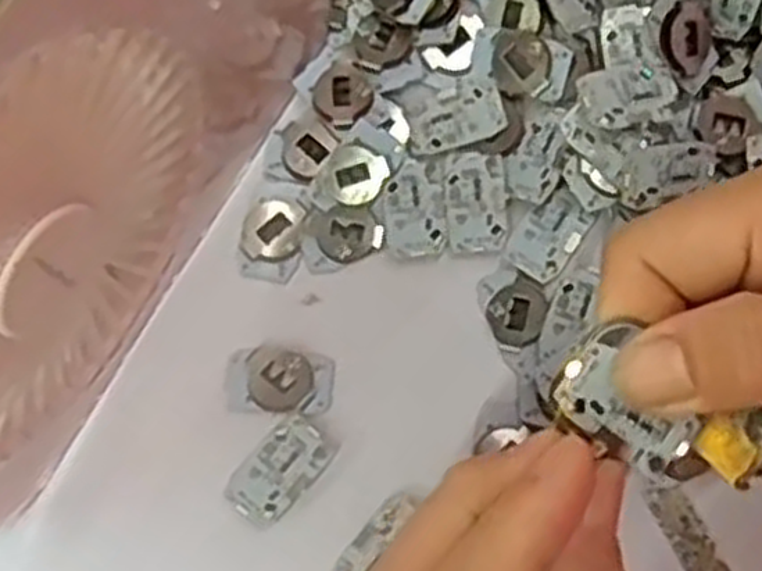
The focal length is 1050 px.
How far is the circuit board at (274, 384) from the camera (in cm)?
30.2
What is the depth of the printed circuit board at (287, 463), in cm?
29.4
